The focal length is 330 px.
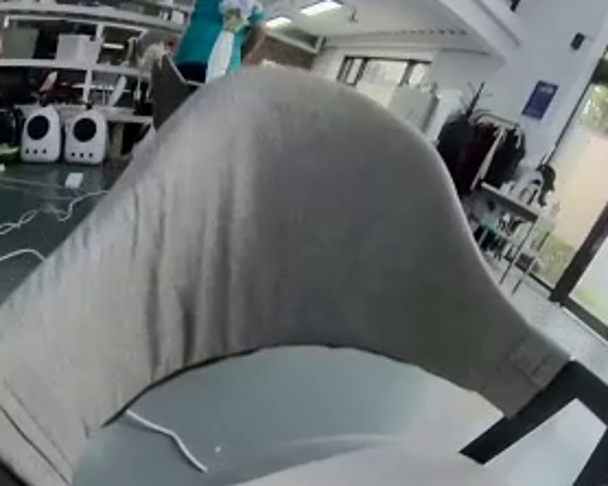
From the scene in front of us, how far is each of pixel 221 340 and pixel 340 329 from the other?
0.126 metres

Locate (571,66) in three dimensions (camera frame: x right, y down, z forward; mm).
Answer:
(2619, -2161, 2850)

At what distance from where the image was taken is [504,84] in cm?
357.2

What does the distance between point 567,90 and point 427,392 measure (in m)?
3.677

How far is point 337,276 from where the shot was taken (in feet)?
1.133

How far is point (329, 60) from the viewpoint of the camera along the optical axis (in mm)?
6297

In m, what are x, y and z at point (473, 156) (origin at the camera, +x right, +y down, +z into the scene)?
(1.721, -1.016, 3.335)

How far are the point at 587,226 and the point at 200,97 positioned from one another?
12.393 feet

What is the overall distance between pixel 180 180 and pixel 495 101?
4.431 metres

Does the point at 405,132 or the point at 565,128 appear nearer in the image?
the point at 405,132

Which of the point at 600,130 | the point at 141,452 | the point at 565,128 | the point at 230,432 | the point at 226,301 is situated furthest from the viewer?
the point at 565,128

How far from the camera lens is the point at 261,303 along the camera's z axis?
325 mm

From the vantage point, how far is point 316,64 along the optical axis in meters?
6.291

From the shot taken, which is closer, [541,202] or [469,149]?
[541,202]

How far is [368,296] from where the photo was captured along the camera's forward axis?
1.150 ft

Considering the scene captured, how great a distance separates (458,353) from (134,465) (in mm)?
738

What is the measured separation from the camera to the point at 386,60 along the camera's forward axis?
5.939 m

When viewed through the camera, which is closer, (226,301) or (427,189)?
(226,301)

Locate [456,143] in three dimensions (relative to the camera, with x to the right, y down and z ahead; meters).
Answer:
(1.488, -1.109, 3.295)

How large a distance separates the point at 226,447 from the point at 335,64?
6845 millimetres

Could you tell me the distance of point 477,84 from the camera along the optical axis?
12.851ft

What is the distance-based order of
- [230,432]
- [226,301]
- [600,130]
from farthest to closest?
1. [600,130]
2. [230,432]
3. [226,301]

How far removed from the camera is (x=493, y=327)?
312 mm
